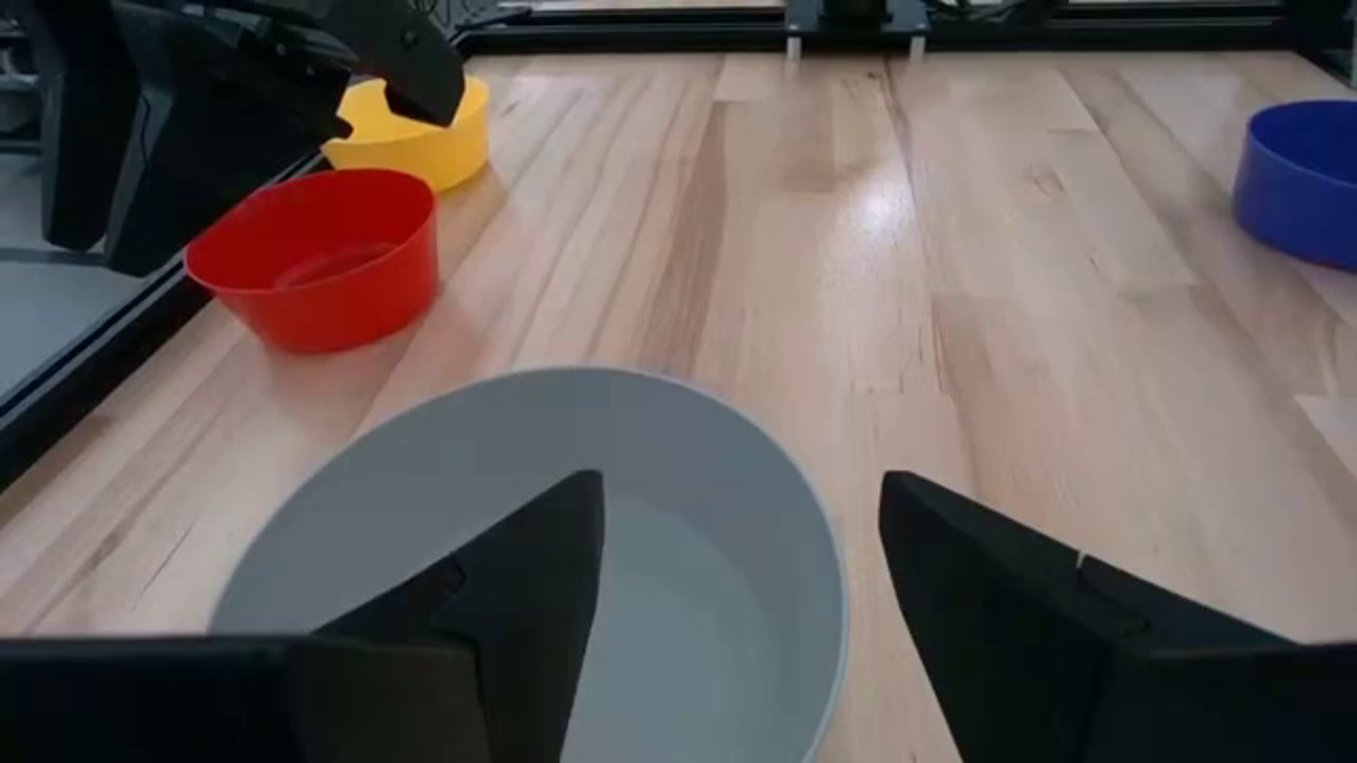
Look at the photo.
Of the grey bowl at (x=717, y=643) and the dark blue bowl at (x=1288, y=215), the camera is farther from the dark blue bowl.
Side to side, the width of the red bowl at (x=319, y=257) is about 11.3 cm.
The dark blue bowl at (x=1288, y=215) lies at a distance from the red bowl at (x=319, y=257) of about 51.9 cm.
